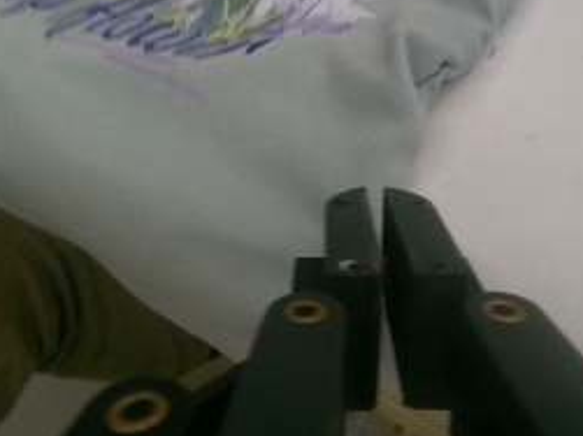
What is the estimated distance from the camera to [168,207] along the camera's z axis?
0.430ft

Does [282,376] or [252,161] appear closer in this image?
[282,376]

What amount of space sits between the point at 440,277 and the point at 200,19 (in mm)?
154

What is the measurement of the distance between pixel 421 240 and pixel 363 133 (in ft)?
0.153

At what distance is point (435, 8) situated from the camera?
0.513 ft

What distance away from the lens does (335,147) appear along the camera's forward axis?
0.122 m

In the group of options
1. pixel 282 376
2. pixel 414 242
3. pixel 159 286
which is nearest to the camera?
pixel 282 376

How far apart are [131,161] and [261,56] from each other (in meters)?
0.054

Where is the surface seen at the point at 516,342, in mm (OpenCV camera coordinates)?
(28, 15, 61)

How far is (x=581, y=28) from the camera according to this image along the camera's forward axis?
14.6cm

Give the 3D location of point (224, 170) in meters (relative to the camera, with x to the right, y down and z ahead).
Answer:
(-0.017, -0.012, 0.133)

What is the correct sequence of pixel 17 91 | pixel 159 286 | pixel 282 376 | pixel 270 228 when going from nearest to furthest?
pixel 282 376 → pixel 270 228 → pixel 159 286 → pixel 17 91

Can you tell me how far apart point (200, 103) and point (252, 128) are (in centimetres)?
2.8

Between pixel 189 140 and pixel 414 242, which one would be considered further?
pixel 189 140

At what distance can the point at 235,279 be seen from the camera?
0.117 meters

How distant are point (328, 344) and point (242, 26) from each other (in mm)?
146

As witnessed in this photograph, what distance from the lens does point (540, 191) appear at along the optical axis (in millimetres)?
118

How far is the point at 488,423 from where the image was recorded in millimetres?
60

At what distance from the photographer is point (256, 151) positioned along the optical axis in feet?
0.433

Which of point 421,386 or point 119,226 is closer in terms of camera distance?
point 421,386

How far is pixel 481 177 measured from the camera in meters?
0.124

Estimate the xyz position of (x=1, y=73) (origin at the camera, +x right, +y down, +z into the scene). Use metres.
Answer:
(-0.111, -0.056, 0.200)

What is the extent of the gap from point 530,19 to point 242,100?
0.312 feet
